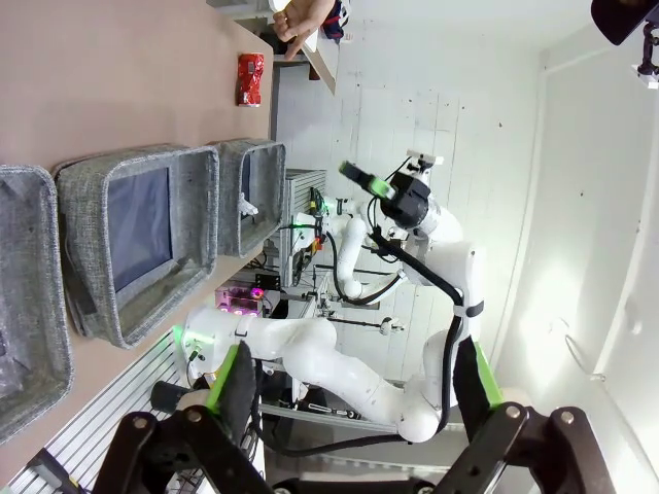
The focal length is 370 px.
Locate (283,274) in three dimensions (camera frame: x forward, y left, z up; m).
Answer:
(2.078, 0.287, -0.121)

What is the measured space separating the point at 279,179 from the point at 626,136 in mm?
1965

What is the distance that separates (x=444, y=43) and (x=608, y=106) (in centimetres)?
176.9

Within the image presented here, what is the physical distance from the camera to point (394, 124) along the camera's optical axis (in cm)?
332.7

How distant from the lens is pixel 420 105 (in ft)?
10.60

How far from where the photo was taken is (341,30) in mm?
2330

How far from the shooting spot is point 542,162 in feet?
9.76

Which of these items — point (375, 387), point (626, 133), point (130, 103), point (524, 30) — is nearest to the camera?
point (130, 103)

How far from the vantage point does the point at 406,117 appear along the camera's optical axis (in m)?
3.29

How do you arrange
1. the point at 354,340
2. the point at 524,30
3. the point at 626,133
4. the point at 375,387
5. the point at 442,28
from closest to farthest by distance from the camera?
the point at 375,387, the point at 626,133, the point at 524,30, the point at 442,28, the point at 354,340

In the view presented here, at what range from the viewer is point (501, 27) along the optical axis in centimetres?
244.8

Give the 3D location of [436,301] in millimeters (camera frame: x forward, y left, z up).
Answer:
(3737, -1041, -498)

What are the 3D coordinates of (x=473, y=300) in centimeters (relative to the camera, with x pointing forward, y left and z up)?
(71.0, -27.6, -9.5)

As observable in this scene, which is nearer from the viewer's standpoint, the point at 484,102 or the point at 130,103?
the point at 130,103

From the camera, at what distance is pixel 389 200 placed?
26.57 inches

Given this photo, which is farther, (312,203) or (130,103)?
(312,203)

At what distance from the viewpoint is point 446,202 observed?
3.43 m

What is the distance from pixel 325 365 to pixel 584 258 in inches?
84.87

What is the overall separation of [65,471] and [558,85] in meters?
3.57

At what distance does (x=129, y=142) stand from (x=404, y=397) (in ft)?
2.68

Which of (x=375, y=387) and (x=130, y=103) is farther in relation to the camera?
(x=375, y=387)

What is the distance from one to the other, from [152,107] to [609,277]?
236.3cm

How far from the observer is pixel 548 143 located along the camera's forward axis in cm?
279.5
